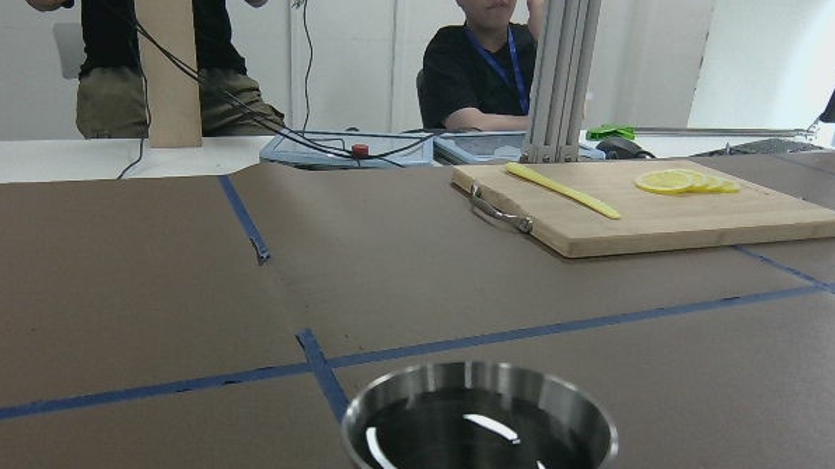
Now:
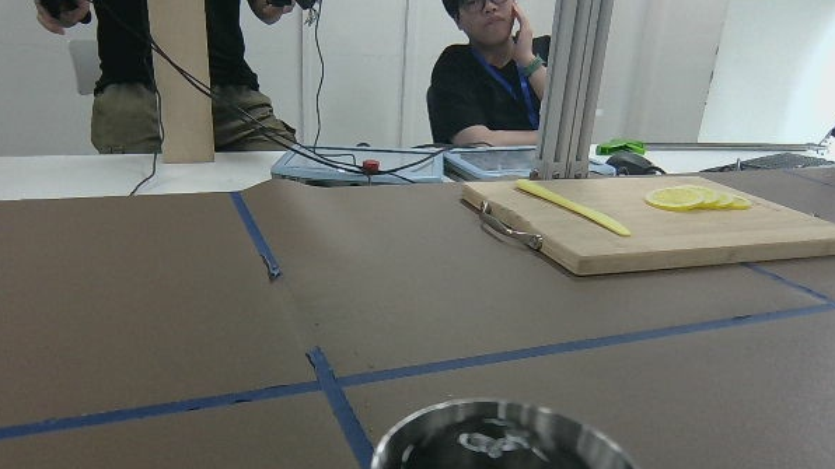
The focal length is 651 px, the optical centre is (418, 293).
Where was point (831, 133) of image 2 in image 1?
[819, 119]
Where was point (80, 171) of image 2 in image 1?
[66, 156]
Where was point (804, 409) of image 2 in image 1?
[792, 388]
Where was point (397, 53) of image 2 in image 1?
[386, 38]
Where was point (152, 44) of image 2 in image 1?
[137, 27]
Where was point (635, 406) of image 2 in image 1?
[624, 386]
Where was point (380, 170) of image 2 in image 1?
[369, 154]
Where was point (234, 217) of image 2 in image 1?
[222, 201]
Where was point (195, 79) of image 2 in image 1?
[182, 62]
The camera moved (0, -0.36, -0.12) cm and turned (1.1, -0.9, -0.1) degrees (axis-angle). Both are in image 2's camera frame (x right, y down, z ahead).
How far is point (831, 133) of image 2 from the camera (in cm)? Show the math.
Match in image 1: (819, 119)
Lens distortion: small
With the camera's turn undone = (819, 119) rotated by (-1.1, 0.9, 0.1) degrees = (832, 131)
Shift in y = 131 - 133 = -2 px, too small to triangulate
Depth by eye ≈ 110.7 cm
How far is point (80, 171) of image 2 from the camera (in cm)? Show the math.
Match in image 1: (66, 156)
Lens distortion: small
With the camera's turn undone = (66, 156) rotated by (-1.1, 0.9, 0.1) degrees = (81, 169)
Shift in y = 169 - 171 = -2 px, too small to triangulate
Depth by eye ≈ 113.4 cm
